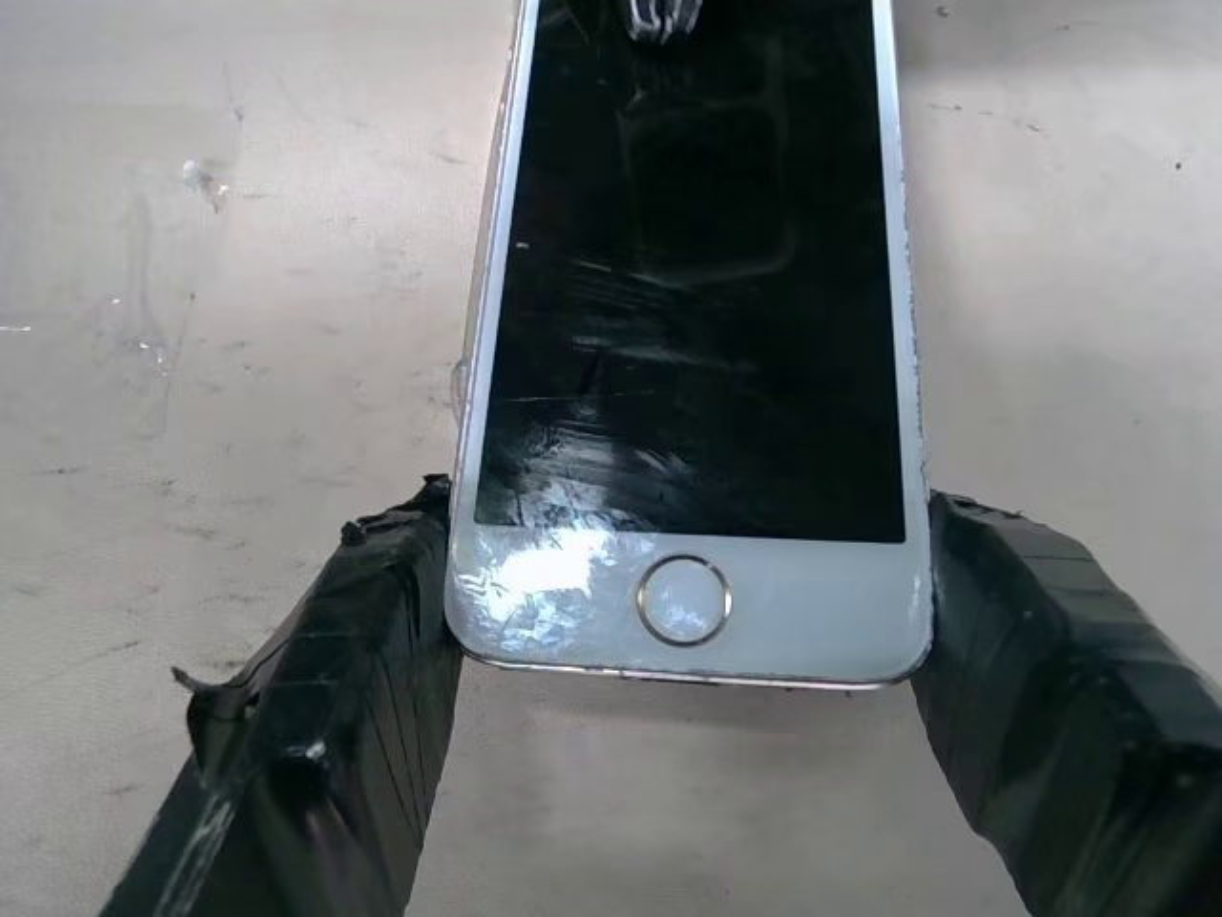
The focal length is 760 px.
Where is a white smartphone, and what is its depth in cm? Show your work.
Pixel: (690, 482)
Endpoints: (468, 343), (913, 343)
Apparent size = 913 - 468 = 445 px
Physical size ≈ 5.5 cm
Depth = focal length * physical size / apparent size = 760 * 5.5 / 445 = 9.4 cm
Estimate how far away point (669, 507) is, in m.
0.09
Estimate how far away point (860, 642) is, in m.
0.08
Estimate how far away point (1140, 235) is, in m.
0.12
